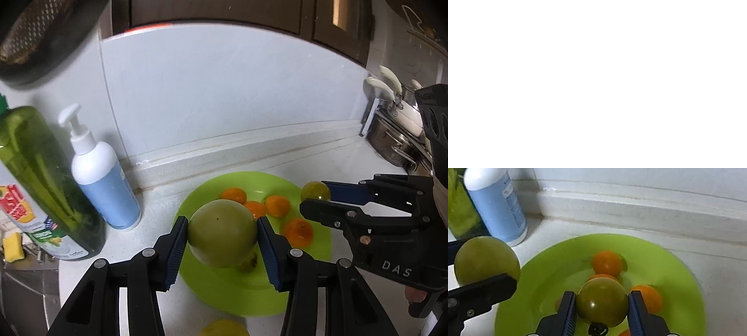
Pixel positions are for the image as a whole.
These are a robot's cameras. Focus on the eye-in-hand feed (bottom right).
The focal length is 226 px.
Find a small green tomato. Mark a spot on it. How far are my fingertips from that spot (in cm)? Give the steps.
Where the fingertips would meet: at (603, 298), depth ≈ 12.9 cm
Small green tomato: at (602, 301), depth ≈ 10.7 cm
Forward = object depth − fingertip depth = 10.7 − 12.9 = -2.2 cm
Right of the fingertips ≈ -0.1 cm
Down from the fingertips ≈ -0.5 cm
Total distance = √(forward² + right² + down²) = √((-2.2)² + (-0.1)² + (-0.5)²) = 2.3 cm
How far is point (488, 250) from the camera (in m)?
0.14
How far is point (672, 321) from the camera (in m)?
0.21
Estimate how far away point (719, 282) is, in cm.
24.4
